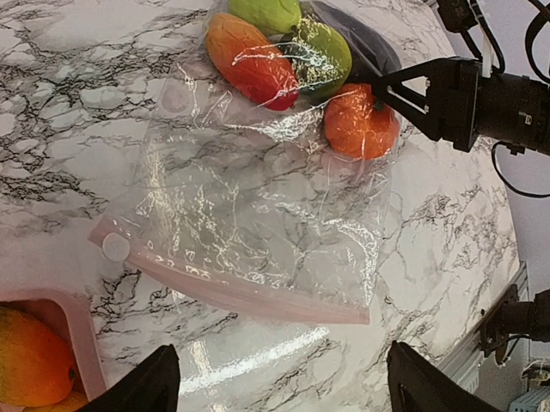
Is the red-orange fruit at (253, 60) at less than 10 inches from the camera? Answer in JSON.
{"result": true}

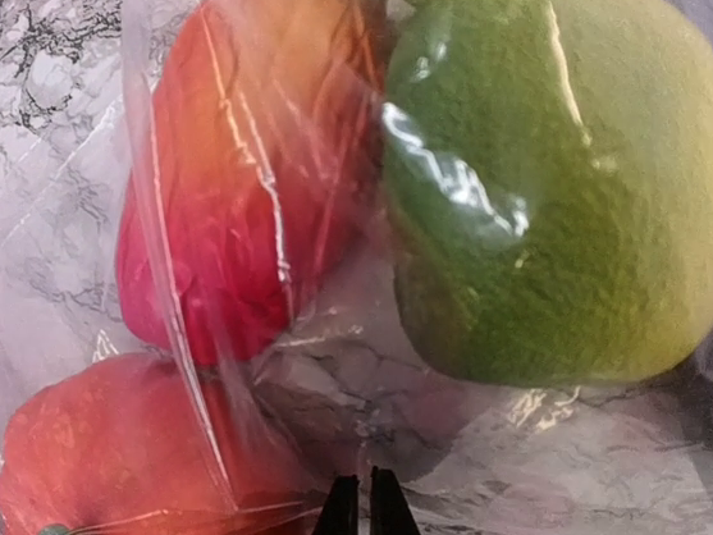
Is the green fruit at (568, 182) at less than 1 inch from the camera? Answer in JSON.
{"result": false}

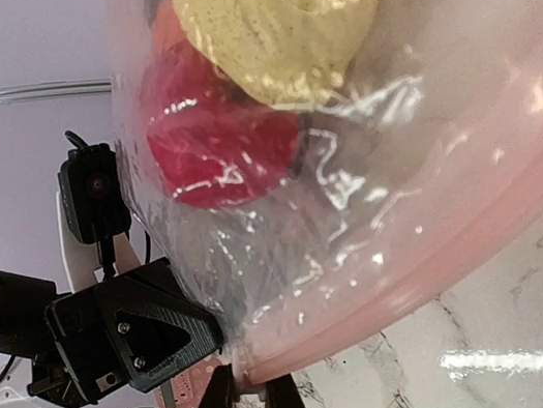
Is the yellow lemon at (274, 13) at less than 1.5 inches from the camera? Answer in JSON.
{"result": false}

